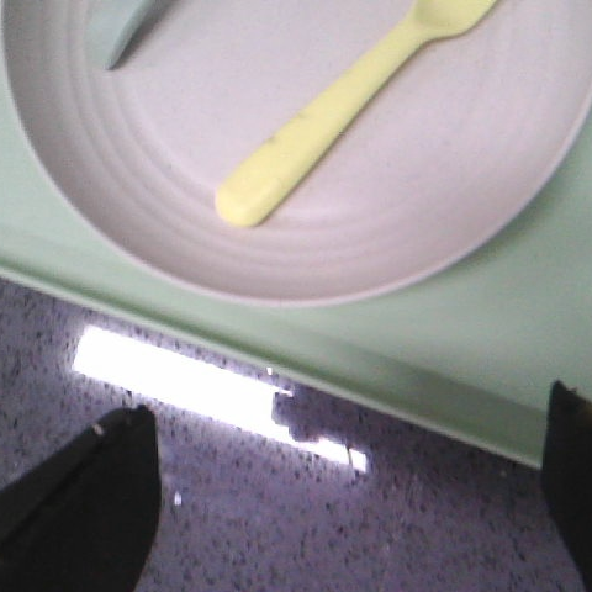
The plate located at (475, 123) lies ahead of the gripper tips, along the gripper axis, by 150mm.
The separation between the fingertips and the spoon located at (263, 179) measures 144mm.
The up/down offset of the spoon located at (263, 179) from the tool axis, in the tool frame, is 25mm up.
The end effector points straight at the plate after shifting 51mm to the right and 45mm up.
